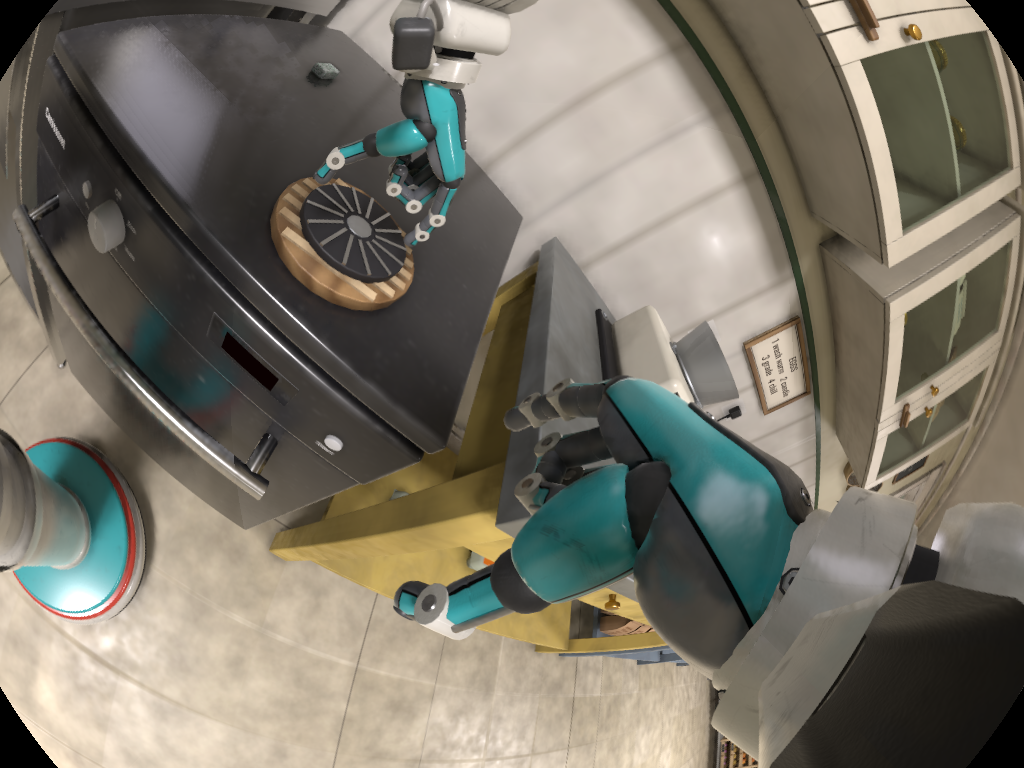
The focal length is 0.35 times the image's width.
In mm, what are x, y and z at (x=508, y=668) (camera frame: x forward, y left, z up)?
(1140, 14, -1158)

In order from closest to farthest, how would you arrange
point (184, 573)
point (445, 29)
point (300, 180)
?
1. point (445, 29)
2. point (300, 180)
3. point (184, 573)

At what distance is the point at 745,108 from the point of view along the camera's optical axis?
467mm

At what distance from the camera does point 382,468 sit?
28.5 centimetres

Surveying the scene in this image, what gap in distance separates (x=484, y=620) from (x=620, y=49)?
31.99 inches

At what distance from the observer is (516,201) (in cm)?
70.3

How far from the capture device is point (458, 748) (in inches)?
30.64

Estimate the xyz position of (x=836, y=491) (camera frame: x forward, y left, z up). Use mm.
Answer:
(1296, -1732, -574)

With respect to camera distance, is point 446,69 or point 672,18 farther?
point 672,18

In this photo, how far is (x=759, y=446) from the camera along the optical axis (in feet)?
3.683

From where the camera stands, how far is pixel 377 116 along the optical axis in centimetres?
38.3

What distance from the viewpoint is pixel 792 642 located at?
0.022 meters

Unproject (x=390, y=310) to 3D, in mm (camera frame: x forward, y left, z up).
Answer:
(272, 97, 59)

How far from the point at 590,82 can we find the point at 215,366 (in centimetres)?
74.6

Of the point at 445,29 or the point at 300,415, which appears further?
the point at 300,415

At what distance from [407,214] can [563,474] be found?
345mm

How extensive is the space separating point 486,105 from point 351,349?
633 mm

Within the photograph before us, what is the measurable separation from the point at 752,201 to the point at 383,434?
84.6 cm

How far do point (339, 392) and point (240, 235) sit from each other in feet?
0.435

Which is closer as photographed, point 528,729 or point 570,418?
point 570,418

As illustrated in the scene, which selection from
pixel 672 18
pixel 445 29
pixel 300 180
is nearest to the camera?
pixel 445 29

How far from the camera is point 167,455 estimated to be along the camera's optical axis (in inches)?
17.22

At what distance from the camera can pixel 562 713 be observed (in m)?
1.198
